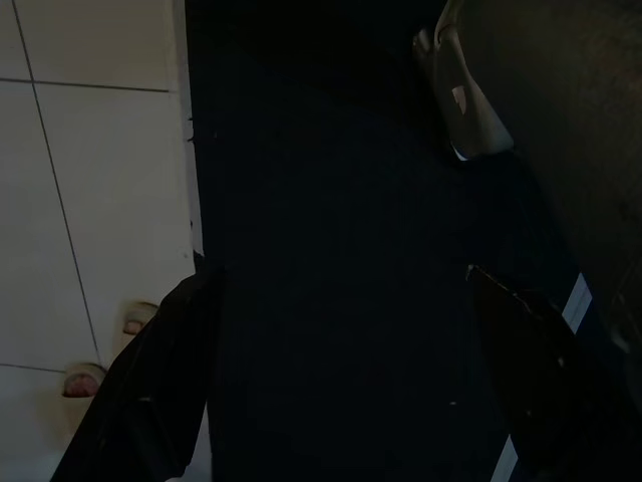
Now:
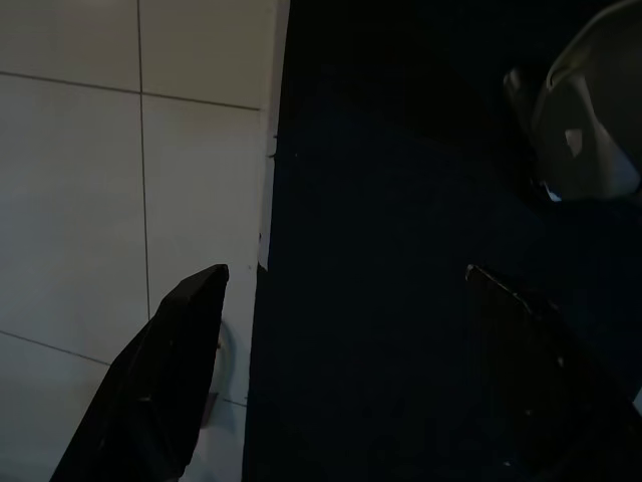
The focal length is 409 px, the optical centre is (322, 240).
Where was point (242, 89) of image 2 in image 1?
[146, 70]
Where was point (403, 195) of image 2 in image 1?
[329, 166]
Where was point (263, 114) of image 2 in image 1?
[173, 96]
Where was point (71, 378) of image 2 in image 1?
[16, 390]
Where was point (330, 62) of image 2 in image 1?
[236, 35]
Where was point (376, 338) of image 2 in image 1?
[321, 308]
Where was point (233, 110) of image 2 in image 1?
[140, 94]
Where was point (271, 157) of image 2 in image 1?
[189, 140]
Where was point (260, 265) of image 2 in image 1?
[196, 252]
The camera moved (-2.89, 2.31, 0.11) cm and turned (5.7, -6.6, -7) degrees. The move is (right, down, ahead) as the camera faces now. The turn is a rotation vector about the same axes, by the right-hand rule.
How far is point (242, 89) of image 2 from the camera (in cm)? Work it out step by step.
Same point in image 1: (146, 70)
Lens distortion: small
Corrected for the turn = (146, 70) rotated by (-5.7, 6.6, 7) degrees = (222, 106)
Parallax in x = 222 − 242 = -20 px
Pixels from centre = 222 − 322 = -100 px
Depth = (focal length × move right − pixels from centre × move ahead) ÷ parallax = (409 × (-2.89) − (-100) × 0.11) ÷ (-20) = (-1182.01 − (-11)) ÷ (-20) = -1171.01 ÷ (-20) = 58.6 cm
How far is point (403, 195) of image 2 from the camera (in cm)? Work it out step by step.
Same point in image 1: (329, 166)
Lens distortion: small
Corrected for the turn = (329, 166) rotated by (-5.7, 6.6, 7) degrees = (382, 211)
Parallax in x = 382 − 403 = -21 px
Pixels from centre = 382 − 322 = 60 px
Depth = (focal length × move right − pixels from centre × move ahead) ÷ parallax = (409 × (-2.89) − 60 × 0.11) ÷ (-21) = (-1182.01 − 6.6) ÷ (-21) = -1188.61 ÷ (-21) = 56.6 cm
